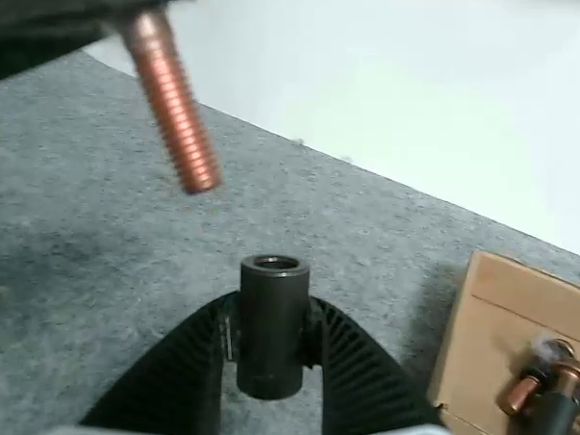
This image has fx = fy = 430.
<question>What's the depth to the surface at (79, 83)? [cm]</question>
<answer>55.9</answer>
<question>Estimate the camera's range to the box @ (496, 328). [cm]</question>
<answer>31.3</answer>
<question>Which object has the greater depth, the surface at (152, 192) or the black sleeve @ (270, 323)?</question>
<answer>surface at (152, 192)</answer>
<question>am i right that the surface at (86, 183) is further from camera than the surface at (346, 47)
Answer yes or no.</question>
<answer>no</answer>
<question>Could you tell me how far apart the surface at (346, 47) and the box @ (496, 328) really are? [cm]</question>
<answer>30.5</answer>
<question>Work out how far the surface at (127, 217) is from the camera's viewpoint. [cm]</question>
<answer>34.7</answer>
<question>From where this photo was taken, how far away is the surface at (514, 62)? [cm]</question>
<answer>38.1</answer>
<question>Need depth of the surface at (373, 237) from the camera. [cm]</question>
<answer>38.7</answer>
